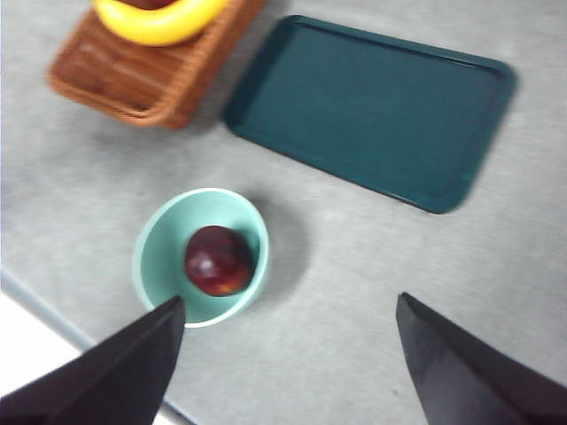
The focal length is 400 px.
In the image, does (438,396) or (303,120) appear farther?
(303,120)

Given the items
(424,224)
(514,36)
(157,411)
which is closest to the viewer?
(157,411)

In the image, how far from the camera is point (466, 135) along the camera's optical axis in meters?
0.365

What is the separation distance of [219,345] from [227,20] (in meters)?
0.323

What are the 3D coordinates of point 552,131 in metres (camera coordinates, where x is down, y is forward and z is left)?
(-0.070, 0.351, -0.229)

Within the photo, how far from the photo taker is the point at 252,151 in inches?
16.72

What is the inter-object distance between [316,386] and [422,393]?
0.796ft

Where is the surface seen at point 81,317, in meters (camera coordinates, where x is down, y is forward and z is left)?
(0.108, 0.407, 0.212)

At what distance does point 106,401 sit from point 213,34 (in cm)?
39.7

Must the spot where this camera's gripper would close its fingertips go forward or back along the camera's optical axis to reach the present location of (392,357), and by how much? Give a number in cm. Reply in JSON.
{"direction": "forward", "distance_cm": 19.8}

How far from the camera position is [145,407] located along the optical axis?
97 mm

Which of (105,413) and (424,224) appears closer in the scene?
(105,413)

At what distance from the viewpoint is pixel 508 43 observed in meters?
0.391

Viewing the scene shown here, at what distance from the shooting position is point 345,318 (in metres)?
0.341

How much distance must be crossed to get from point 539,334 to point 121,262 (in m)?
0.383

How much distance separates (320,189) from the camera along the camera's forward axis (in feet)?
1.276

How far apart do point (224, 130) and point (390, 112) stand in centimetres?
17.9

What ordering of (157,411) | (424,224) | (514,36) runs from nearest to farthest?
(157,411)
(424,224)
(514,36)

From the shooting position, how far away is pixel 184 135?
1.496 ft

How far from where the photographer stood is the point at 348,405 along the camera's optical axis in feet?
1.039

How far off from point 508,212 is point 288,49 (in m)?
0.289

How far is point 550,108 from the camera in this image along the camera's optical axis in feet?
1.175

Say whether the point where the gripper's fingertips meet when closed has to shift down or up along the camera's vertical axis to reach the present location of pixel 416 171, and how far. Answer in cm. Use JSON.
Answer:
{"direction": "up", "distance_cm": 6.6}

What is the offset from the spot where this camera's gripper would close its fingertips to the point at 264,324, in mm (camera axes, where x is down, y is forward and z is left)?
(72, 234, 24)

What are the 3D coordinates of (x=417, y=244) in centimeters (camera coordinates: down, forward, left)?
(2.9, 34.6, -11.0)

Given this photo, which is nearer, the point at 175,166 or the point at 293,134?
the point at 293,134

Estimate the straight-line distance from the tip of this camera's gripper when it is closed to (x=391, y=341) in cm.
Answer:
23.0
